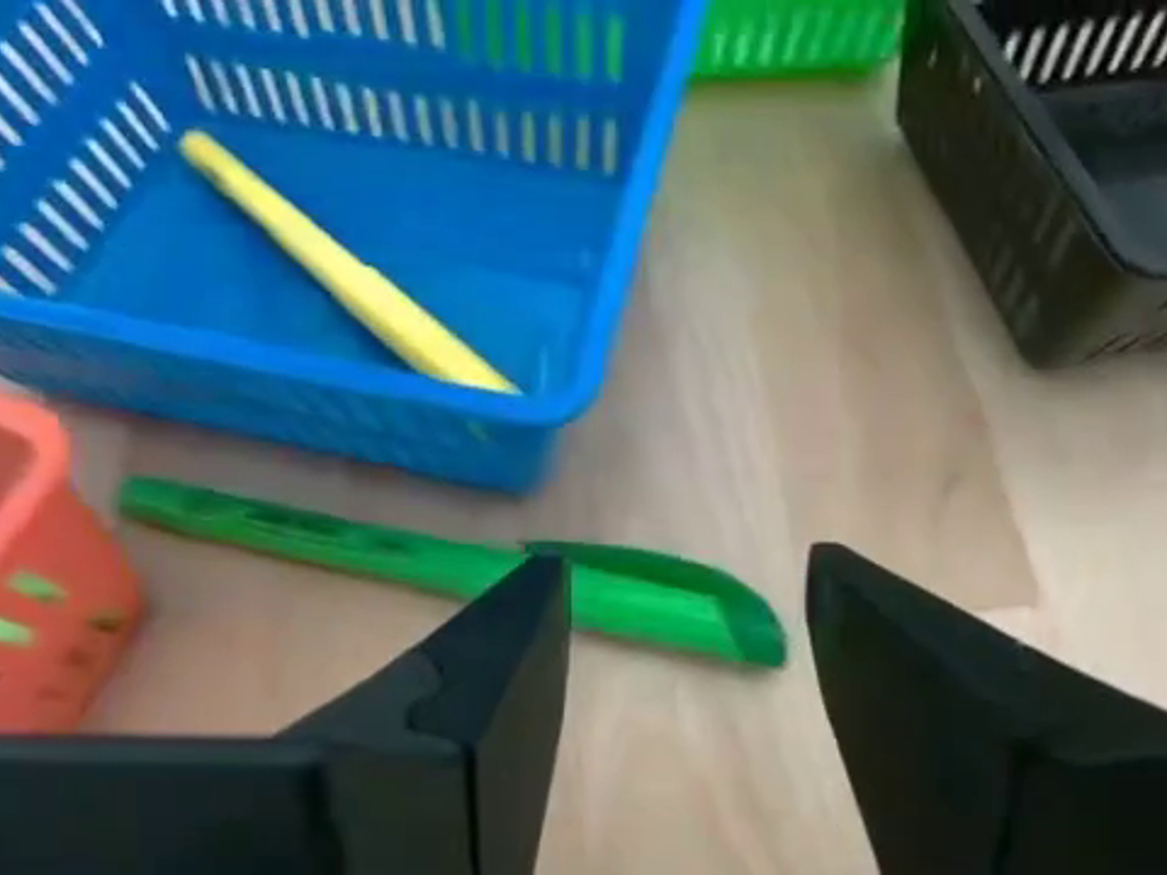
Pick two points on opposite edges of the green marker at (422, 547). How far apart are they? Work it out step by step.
True span ~ 14.2 cm
Edge pixels: (125, 481), (780, 627)
Apparent span = sqrt((780 - 125)**2 + (627 - 481)**2) = 671 px
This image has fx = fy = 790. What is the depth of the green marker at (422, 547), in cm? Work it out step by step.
Distance = focal length * true span / apparent span = 790 * 14.2 / 671 = 16.7 cm
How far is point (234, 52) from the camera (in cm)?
20.9
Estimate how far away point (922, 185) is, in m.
0.213
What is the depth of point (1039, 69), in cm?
21.4
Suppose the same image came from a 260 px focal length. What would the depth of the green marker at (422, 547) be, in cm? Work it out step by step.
Distance = focal length * true span / apparent span = 260 * 14.2 / 671 = 5.5 cm
